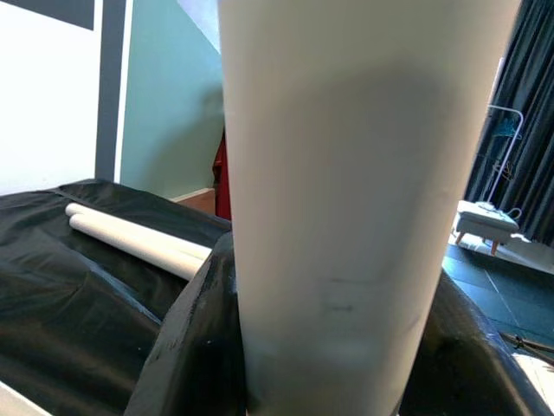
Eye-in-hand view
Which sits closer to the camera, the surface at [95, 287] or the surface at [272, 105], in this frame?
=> The surface at [272, 105].
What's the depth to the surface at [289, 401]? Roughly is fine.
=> 0.06m.
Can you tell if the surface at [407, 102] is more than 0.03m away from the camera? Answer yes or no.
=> Yes.
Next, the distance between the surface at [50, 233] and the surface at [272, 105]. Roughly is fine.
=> 0.71m.
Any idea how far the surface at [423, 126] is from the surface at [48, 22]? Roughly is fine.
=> 0.92m.
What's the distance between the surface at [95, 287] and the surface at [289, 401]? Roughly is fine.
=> 0.53m.
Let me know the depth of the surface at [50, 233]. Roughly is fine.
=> 0.63m.
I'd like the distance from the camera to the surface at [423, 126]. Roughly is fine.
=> 0.05m.
